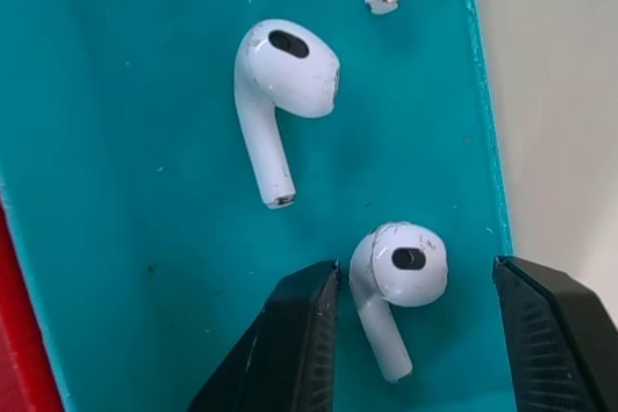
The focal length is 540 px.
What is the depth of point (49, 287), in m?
0.07
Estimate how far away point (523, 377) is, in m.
0.09
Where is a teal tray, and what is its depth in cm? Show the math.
Pixel: (109, 14)
Endpoints: (13, 237), (503, 194)
Span in pixels = sqrt((503 - 13)**2 + (237 - 194)**2) = 492 px
Physical span ~ 8.4 cm
Distance = focal length * physical span / span in pixels = 540 * 8.4 / 492 = 9.2 cm
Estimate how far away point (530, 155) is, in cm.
11.6
